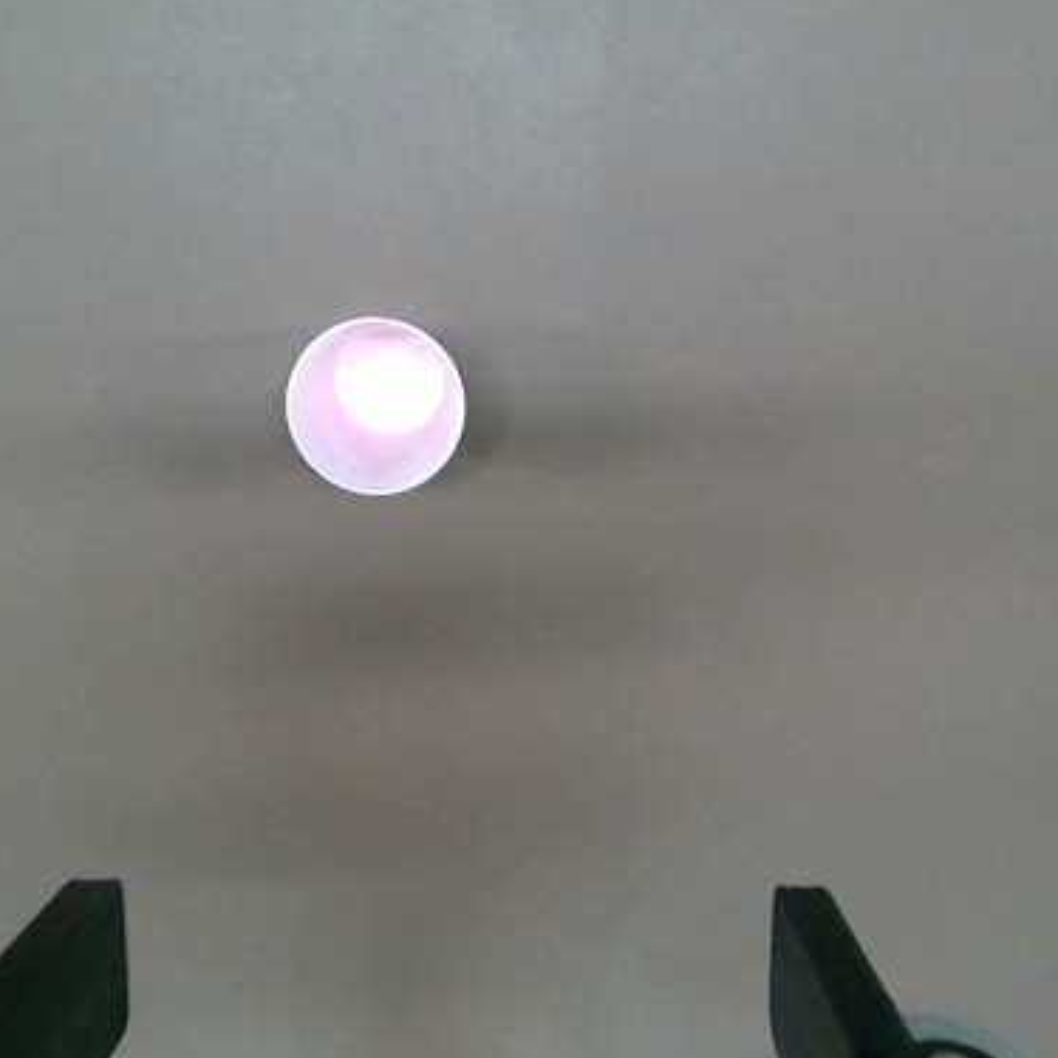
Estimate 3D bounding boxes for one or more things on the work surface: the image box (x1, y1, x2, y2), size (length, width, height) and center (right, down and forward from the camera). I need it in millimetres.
1. pink cup: [286, 317, 464, 495]; [77, 73, 58]; [-70, -61, 519] mm

